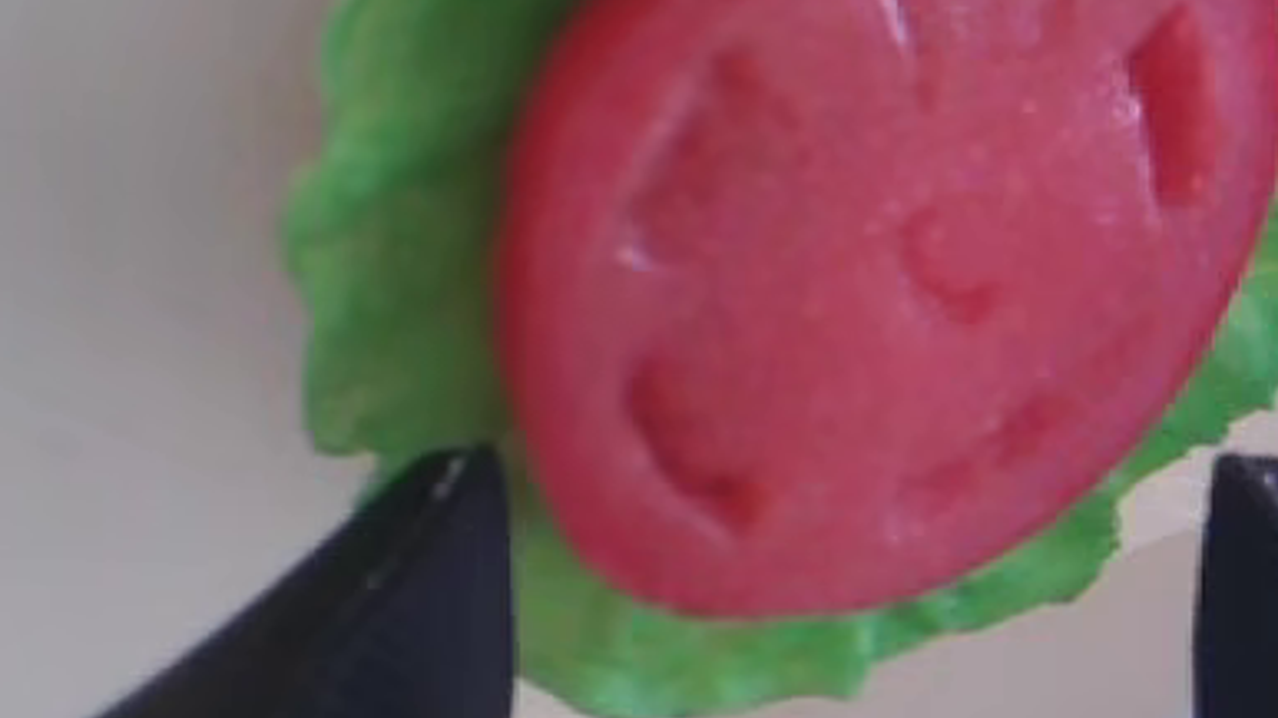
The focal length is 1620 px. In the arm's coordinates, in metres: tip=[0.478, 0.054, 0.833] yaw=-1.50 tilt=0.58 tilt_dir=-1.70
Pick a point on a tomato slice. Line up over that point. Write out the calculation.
Tomato slice: pixel (892, 177)
Spot straight below the gripper: (731, 388)
Gap right in the image ~ 0.016 m
Gap up in the image ~ 0.016 m
Image right, in the arm's axes = (cos(yaw), sin(yaw)) = (cos(-1.50), sin(-1.50)) = (0.071, -0.997)
Image up, in the arm's axes = (-sin(yaw), cos(yaw)) = (0.997, 0.071)
Move = gap right * image right + gap up * image up = 0.016 * (0.071, -0.997) + 0.016 * (0.997, 0.071) = (0.017, -0.015) m
Target = tip + move = (0.478, 0.054) + (0.017, -0.015) = (0.495, 0.039) m
Distance to move = sqrt(0.017**2 + (-0.015)**2) = 0.023 m
Lined up to begin with (within 0.02 m)? 0.023 >= 0.02, so no
